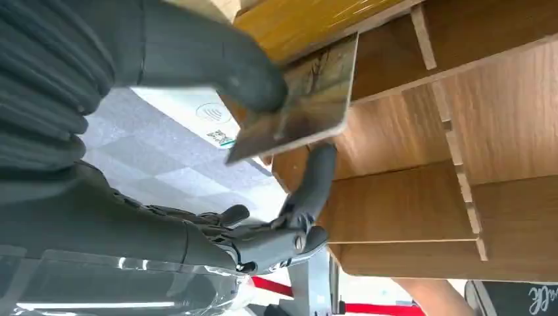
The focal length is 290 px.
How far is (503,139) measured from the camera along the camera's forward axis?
17.0 cm

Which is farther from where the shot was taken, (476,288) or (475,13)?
(476,288)

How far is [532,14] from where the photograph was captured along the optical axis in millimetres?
101

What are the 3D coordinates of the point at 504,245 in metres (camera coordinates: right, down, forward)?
(0.137, 0.052, 0.172)

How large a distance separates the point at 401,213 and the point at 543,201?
0.082 m

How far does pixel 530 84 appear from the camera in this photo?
0.147 meters

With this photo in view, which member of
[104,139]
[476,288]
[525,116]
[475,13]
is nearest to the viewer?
[475,13]

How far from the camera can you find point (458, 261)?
182 mm

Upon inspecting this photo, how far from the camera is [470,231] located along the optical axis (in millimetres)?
163

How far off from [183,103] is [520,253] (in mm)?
250

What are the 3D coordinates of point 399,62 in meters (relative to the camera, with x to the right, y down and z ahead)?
(0.053, -0.043, 0.126)

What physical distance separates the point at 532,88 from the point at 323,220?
150 millimetres

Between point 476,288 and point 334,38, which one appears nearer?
point 334,38

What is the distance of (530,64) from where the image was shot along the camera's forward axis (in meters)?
0.142

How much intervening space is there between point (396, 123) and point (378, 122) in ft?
0.037

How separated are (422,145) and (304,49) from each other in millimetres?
114

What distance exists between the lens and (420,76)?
4.53 inches

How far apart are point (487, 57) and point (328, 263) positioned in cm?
143.3

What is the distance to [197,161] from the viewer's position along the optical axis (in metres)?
2.167

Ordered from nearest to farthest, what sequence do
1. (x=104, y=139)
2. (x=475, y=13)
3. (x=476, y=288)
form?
1. (x=475, y=13)
2. (x=476, y=288)
3. (x=104, y=139)

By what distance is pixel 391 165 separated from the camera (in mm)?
209

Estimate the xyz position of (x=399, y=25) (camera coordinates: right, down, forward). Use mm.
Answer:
(59, -66, 138)

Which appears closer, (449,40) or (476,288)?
(449,40)
